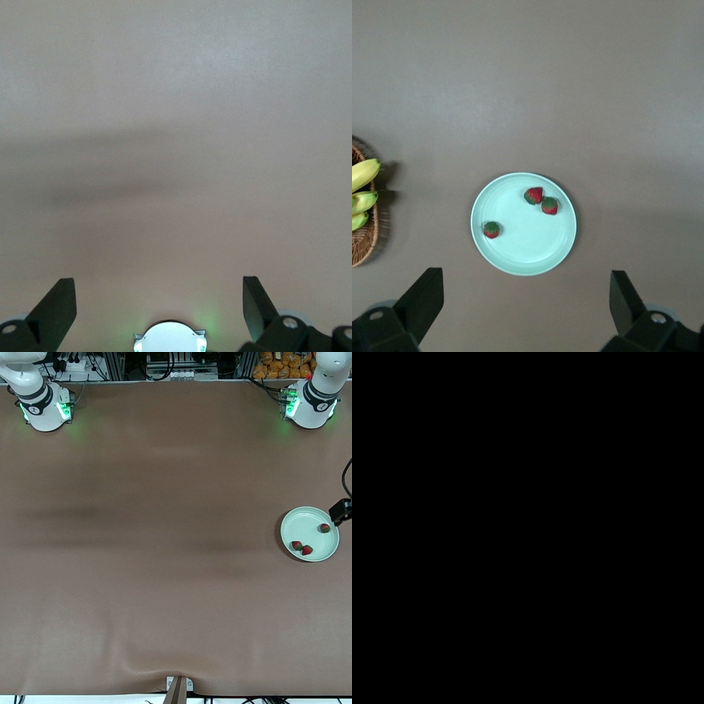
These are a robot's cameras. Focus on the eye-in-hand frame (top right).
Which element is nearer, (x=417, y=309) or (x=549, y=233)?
(x=417, y=309)

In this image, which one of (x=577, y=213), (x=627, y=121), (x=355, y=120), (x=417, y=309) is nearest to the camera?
(x=417, y=309)

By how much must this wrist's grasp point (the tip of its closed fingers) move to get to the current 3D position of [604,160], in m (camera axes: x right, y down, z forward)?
(0.142, -0.092, 0.355)

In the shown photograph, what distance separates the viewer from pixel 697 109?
0.485 m

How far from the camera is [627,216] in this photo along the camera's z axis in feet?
1.728

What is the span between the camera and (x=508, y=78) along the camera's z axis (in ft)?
1.717

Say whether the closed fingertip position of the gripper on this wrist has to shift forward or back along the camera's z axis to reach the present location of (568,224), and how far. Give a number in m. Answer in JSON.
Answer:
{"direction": "forward", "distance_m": 0.368}

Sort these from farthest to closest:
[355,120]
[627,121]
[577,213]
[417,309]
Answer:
[355,120], [577,213], [627,121], [417,309]

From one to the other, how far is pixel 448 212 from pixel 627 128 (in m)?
0.379

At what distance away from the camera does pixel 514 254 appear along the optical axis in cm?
56.0

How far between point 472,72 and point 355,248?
42.7cm

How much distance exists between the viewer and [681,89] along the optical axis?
1.588 ft

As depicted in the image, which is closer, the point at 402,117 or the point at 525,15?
the point at 525,15

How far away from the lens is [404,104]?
556 mm

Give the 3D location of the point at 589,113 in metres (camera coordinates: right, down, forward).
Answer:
(0.113, -0.114, 0.512)

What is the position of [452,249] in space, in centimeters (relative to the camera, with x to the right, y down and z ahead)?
(-15.3, 15.0, 58.4)

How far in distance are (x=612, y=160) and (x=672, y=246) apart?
0.201 metres

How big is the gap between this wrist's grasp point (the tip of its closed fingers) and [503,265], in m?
0.408

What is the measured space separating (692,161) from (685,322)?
320mm

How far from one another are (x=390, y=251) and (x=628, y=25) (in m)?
0.633

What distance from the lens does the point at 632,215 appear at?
1.723ft

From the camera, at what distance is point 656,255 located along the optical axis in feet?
1.734

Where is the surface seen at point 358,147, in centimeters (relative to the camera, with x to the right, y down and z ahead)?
(-33.6, -5.6, 58.0)

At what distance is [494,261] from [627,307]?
0.466 meters

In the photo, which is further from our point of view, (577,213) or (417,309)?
(577,213)

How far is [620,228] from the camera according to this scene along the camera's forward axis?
1.743 feet

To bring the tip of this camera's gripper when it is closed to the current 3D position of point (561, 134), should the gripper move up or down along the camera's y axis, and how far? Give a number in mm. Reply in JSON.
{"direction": "up", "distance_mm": 140}
